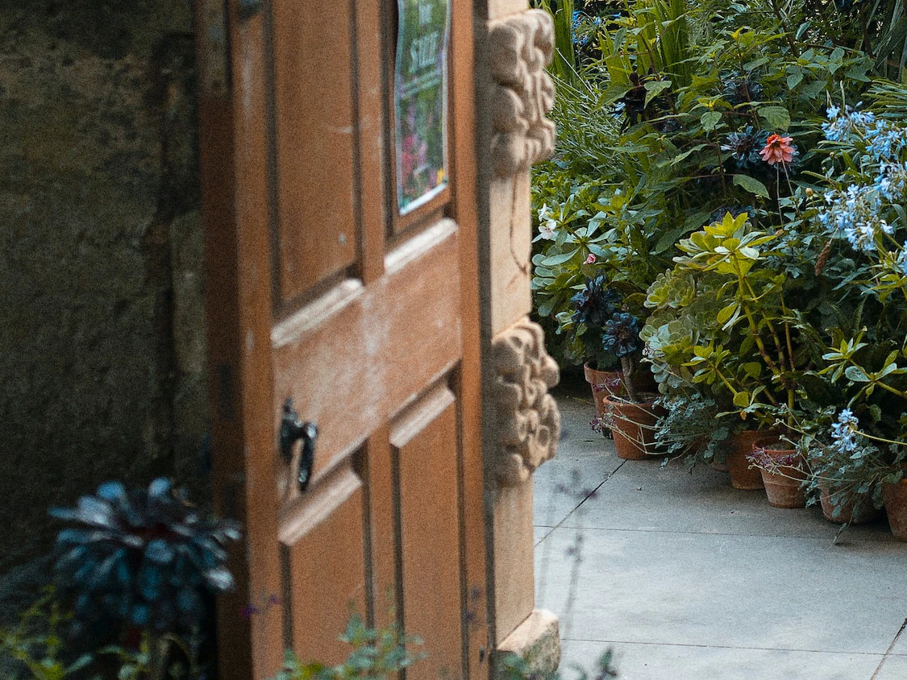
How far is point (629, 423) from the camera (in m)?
6.54
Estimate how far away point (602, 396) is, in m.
6.66
